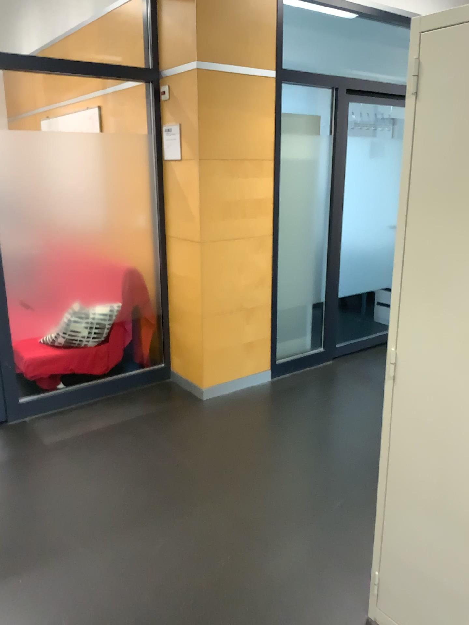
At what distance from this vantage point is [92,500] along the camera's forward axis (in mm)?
2457

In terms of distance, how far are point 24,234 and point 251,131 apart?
1.54m

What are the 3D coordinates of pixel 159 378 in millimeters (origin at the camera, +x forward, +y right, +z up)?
(3869, -551, -537)

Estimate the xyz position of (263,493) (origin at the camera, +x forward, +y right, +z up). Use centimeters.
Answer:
(252, 15, -90)

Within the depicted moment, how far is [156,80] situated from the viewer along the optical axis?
325 centimetres

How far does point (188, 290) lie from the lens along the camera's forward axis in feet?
11.6

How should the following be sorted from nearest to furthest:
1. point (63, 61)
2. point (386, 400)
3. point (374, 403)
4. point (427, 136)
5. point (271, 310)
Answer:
point (427, 136)
point (386, 400)
point (63, 61)
point (374, 403)
point (271, 310)

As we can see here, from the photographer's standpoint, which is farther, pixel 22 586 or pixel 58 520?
pixel 58 520

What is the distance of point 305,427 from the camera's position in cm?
315

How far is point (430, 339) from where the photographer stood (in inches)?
57.3

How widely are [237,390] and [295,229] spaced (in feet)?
4.25

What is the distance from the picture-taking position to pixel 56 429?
3.14m

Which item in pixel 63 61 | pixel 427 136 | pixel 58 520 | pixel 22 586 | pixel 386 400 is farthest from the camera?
pixel 63 61

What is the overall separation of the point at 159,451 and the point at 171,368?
1055 mm

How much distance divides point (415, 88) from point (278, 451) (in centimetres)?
206

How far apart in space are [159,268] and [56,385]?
1052 millimetres

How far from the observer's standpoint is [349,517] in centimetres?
232

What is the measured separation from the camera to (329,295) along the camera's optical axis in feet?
13.4

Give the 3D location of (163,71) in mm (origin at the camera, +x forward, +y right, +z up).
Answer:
(3227, -429, 1445)

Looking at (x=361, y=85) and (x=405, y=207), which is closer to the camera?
(x=405, y=207)

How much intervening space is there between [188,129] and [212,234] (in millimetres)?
661

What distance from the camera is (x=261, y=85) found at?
333 centimetres

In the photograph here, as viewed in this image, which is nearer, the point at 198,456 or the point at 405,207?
the point at 405,207
